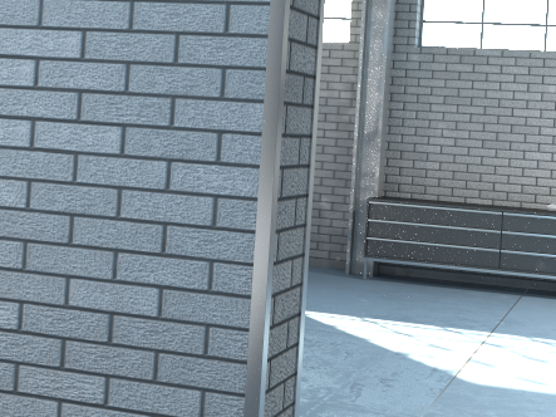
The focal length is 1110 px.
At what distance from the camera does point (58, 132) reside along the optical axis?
260 cm

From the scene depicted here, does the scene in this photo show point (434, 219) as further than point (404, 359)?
Yes

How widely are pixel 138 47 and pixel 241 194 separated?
0.42 metres

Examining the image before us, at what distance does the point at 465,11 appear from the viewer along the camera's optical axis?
31.9 ft

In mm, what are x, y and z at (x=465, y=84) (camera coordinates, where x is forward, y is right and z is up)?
(9548, 1616, 1068)

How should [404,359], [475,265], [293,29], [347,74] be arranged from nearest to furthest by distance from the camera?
1. [293,29]
2. [404,359]
3. [475,265]
4. [347,74]

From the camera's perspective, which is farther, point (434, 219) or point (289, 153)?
point (434, 219)

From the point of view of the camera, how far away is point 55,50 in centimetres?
259

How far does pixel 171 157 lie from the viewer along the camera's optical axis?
2.51 meters

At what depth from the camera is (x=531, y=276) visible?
29.3ft

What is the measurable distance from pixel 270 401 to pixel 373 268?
709 cm

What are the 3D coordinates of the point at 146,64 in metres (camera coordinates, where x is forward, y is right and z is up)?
(2.52, -0.30, 0.33)

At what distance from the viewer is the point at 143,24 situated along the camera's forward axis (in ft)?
8.27

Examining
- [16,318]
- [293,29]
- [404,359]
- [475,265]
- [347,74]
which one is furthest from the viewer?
[347,74]

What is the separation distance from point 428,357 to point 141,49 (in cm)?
416

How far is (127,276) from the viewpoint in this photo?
2.56 metres

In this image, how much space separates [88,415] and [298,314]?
54 centimetres

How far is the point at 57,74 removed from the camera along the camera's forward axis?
8.52ft

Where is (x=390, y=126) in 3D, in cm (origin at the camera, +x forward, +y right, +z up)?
(977, 100, 73)

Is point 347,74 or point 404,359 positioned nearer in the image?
point 404,359

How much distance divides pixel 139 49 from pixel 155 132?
0.19 meters

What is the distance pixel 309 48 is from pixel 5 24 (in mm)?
727

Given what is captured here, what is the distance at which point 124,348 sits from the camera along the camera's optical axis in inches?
101
